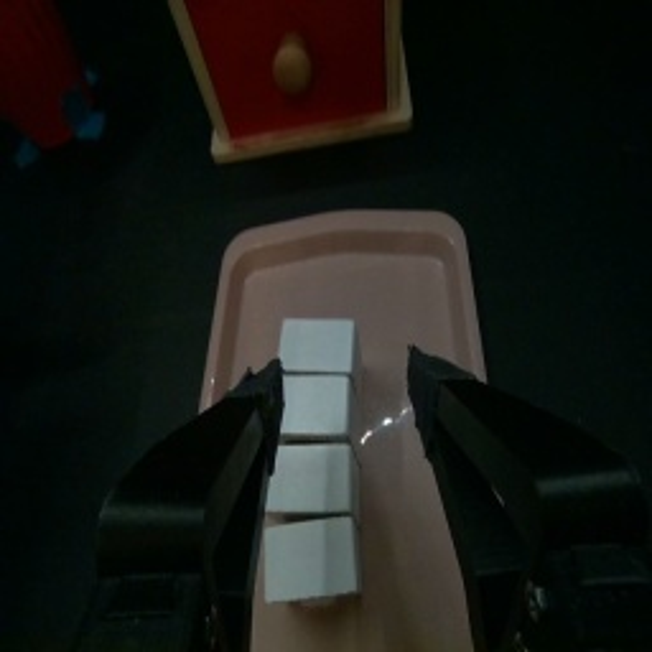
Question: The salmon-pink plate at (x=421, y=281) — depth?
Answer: 24.4 cm

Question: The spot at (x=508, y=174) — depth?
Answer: 26.2 cm

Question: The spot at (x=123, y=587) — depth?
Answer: 7.0 cm

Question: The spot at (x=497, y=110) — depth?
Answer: 28.6 cm

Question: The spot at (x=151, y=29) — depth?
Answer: 41.1 cm

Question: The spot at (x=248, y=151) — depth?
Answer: 30.2 cm

